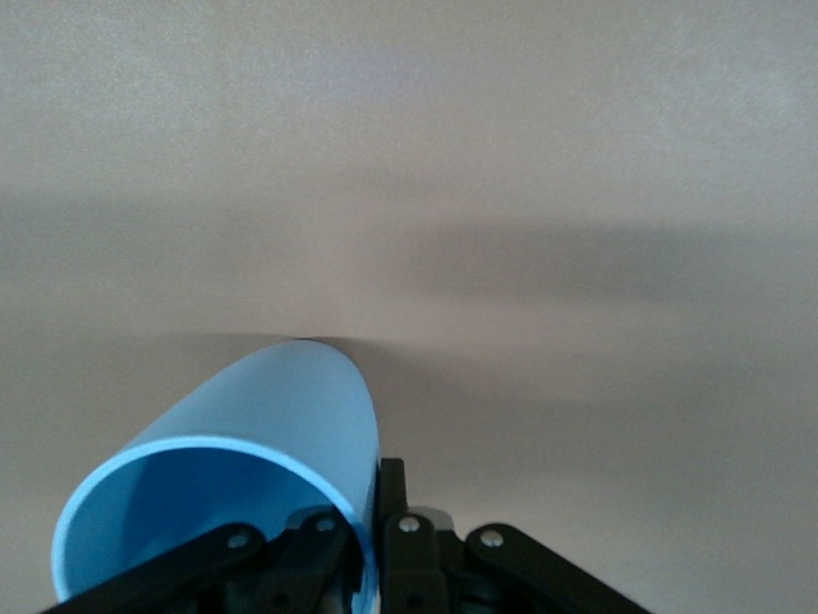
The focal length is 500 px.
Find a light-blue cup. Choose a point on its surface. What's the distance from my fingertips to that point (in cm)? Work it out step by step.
Where the fingertips would meet: at (379, 489), depth ≈ 16.4 cm
Light-blue cup: at (274, 438), depth ≈ 11.7 cm
Ahead = object depth - fingertip depth = 11.7 - 16.4 = -4.7 cm
Right of the fingertips ≈ -2.2 cm
Down from the fingertips ≈ -2.9 cm
Distance = √(ahead² + right² + down²) = √((-4.7)² + (-2.2)² + (-2.9)²) = 5.9 cm
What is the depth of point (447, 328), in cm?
20.7
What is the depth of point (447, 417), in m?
0.219
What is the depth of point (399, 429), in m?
0.221
